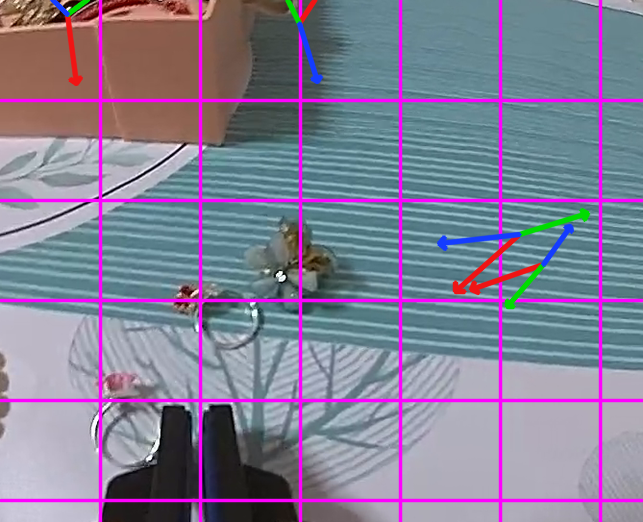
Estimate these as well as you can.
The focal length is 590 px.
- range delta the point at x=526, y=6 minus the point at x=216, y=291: 5.1 inches
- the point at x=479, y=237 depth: 6.9 inches
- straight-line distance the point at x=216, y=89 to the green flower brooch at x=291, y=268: 2.6 inches
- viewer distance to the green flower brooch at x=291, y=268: 6.0 inches
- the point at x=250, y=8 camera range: 8.5 inches
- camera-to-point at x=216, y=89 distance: 7.0 inches
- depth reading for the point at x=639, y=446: 5.4 inches
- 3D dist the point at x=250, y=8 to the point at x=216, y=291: 4.9 inches
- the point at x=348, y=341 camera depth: 5.9 inches
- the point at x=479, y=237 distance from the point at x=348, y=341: 2.2 inches
